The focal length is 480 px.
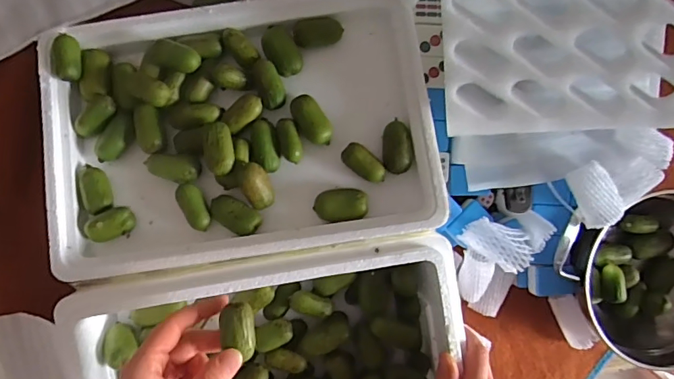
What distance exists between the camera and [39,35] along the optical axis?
0.435 m

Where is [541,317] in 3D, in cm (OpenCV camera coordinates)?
(23.2, 14.5, 54.2)

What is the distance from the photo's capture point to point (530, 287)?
0.511 metres

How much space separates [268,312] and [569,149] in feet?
1.068

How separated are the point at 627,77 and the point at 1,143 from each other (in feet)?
1.858

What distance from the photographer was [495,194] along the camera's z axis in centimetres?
50.5

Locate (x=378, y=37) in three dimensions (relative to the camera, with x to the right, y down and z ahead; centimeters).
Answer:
(3.9, -14.3, 44.9)

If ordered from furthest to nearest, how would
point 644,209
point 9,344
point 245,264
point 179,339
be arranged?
1. point 644,209
2. point 9,344
3. point 245,264
4. point 179,339

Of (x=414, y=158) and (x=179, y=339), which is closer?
(x=179, y=339)

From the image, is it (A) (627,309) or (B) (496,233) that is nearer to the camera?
(B) (496,233)

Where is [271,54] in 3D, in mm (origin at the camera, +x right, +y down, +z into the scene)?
(-61, -125, 443)

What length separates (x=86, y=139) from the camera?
44.9 cm

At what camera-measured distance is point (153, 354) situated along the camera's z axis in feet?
1.072

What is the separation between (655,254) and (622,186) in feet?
0.462

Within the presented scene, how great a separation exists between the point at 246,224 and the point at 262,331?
11.5cm

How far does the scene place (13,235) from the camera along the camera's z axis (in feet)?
1.580

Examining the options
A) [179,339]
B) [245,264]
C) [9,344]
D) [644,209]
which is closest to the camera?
[179,339]

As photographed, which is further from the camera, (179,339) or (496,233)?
(496,233)

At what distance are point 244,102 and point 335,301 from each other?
0.216m

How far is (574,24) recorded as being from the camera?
0.352 m

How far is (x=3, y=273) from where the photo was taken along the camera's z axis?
485mm

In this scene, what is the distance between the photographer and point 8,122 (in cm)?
47.1

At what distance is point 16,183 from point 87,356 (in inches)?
7.90
